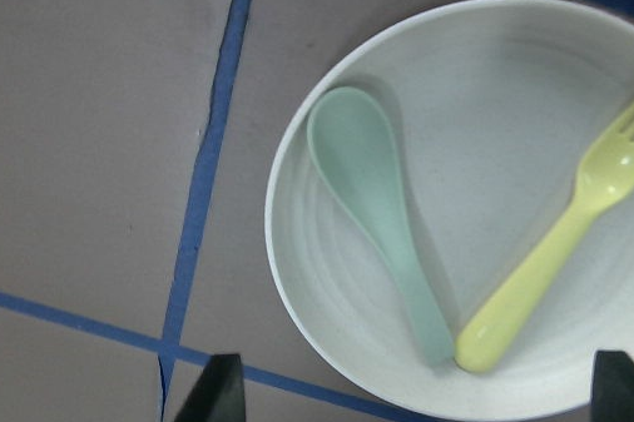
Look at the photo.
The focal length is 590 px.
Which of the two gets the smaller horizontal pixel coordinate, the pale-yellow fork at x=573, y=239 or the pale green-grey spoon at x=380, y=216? The pale green-grey spoon
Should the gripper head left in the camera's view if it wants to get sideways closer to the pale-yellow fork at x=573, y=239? No
